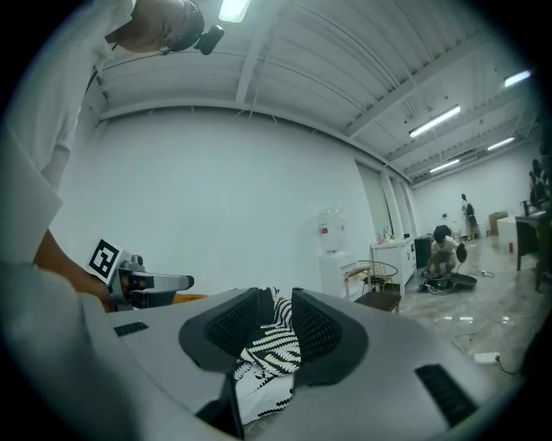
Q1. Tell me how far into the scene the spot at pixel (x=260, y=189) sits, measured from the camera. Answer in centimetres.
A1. 130.3 cm

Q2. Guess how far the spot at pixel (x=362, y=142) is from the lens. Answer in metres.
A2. 2.312 m

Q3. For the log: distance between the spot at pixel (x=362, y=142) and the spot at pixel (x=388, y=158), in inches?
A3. 56.5 in

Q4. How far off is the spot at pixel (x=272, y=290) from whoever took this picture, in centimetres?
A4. 107.8 cm

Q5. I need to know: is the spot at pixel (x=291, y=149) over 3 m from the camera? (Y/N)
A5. N

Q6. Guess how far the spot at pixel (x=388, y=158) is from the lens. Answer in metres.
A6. 2.852 m

